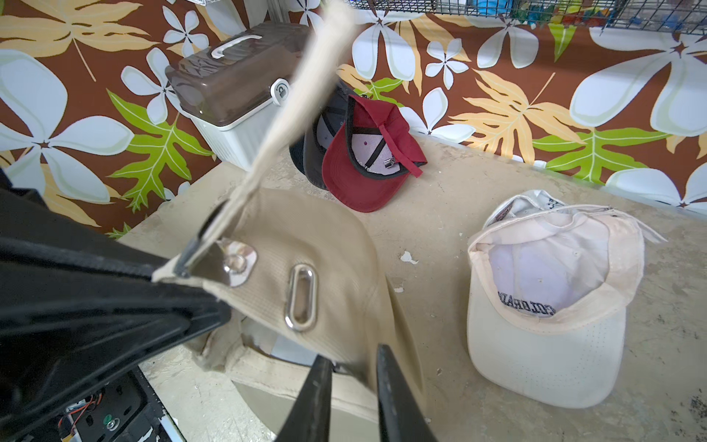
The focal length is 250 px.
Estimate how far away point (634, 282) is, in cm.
30.8
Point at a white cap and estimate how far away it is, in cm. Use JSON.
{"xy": [556, 258], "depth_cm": 38.6}
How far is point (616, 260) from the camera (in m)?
0.337
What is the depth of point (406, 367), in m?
0.137
